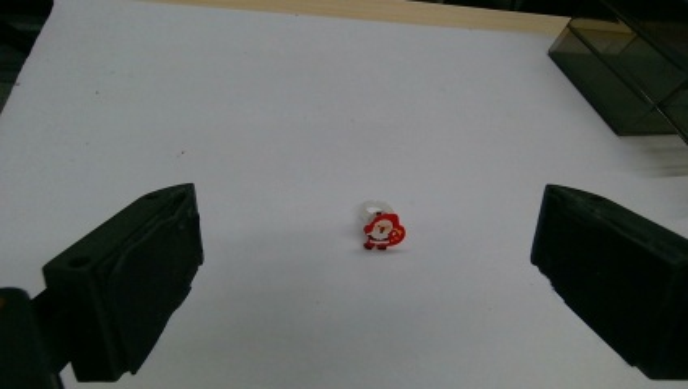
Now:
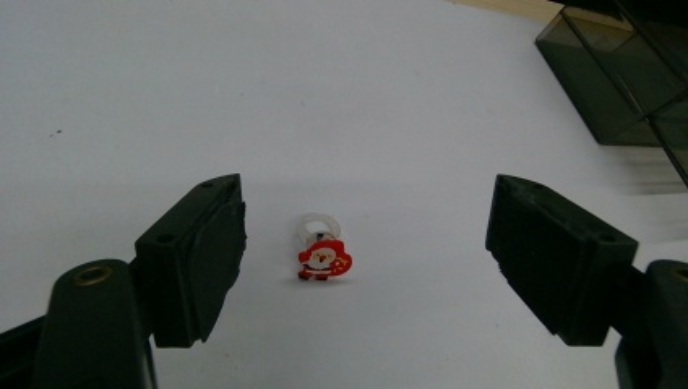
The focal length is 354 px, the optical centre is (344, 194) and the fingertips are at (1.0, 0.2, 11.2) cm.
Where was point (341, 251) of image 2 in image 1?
[397, 223]
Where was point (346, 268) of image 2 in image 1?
[401, 237]
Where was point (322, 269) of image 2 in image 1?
[382, 240]
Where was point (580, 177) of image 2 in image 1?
[599, 165]
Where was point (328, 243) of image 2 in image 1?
[386, 216]
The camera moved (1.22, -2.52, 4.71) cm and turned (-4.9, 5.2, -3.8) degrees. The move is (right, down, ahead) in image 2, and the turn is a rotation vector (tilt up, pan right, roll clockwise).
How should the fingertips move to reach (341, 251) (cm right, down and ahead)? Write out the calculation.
In image 1: (397, 223)
Lens distortion: small
With the camera's turn undone = (397, 223) rotated by (4.9, -5.2, 3.8) degrees = (363, 195)
Shift in y = 195 − 251 = -56 px
Pixels from centre = 195 − 194 = 1 px
Depth = (focal length × move down − pixels from centre × move ahead) / shift = (354 × (-2.52) − 1 × 4.71) / (-56) = (-892.08 − 4.71) / (-56) = -896.79 / (-56) = 16.0 cm
Right of the camera = (x − centre x) × depth / focal length = (341 − 344) × 16.0 / 354 = -0.1 cm
Down from the camera = (y − centre y) × depth / focal length = (251 − 194) × 16.0 / 354 = 2.6 cm
Offset = (right, down, depth) − fingertips = (-0.1, 2.6, 16.0) − (1.0, 0.2, 11.2) = (-1.1, 2.4, 4.8) cm
Would closing now pinch that exact spot? no
